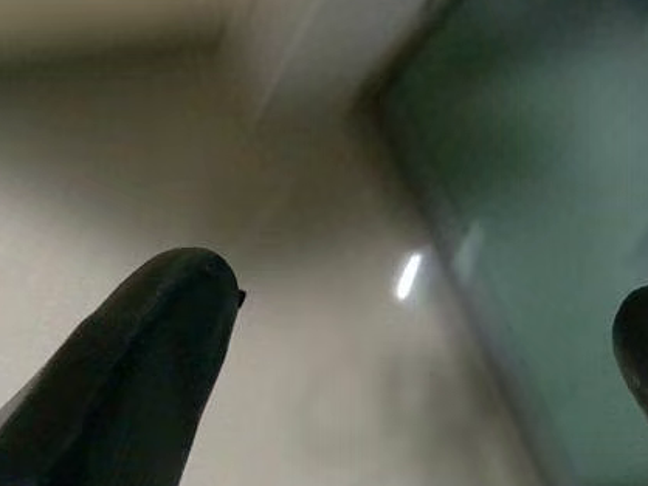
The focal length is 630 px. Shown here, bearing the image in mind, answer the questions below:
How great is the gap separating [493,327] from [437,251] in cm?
12.8

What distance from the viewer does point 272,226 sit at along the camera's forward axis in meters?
0.786

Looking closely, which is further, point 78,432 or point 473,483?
point 473,483

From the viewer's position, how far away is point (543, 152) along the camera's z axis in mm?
822

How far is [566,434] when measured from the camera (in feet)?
2.771

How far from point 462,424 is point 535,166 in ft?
1.178

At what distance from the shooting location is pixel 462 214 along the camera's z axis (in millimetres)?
860

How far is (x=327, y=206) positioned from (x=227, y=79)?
20.5 cm

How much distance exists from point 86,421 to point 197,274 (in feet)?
0.104

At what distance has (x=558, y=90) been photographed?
80.5 centimetres

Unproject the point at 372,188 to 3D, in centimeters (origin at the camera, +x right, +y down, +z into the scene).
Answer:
(6.5, -7.3, 81.8)

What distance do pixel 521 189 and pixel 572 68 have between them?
172 mm

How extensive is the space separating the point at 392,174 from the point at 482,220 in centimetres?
15.2

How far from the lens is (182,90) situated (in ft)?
2.605

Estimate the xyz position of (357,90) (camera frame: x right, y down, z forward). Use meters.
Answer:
(0.045, -0.205, 0.835)

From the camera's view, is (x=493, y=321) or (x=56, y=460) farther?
(x=493, y=321)

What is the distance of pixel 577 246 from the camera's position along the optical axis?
0.812m

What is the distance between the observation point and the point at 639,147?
76.4cm

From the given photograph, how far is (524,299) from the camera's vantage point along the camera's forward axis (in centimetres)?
85.8

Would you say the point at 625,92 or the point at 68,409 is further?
the point at 625,92

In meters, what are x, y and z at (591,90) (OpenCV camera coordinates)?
(0.349, -0.200, 0.785)
